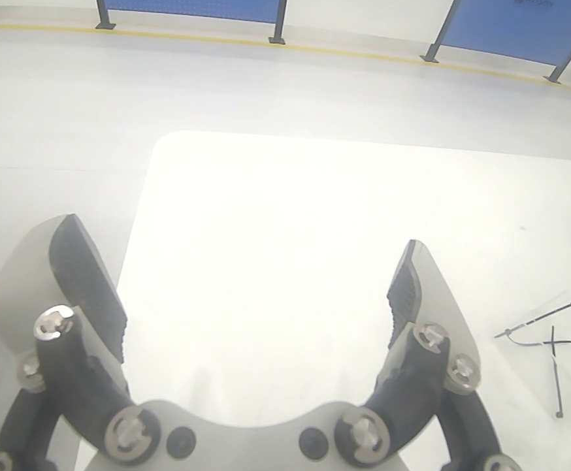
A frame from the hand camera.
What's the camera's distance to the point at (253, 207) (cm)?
About 39.6cm from the camera.
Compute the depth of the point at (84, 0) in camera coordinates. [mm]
I'd say 2205mm.
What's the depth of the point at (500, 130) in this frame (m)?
Approximately 2.289m.
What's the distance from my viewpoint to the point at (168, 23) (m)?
The camera is 2.450m from the point at (168, 23).
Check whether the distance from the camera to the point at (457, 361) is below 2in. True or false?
false
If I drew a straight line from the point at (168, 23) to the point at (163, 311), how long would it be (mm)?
About 2979mm.
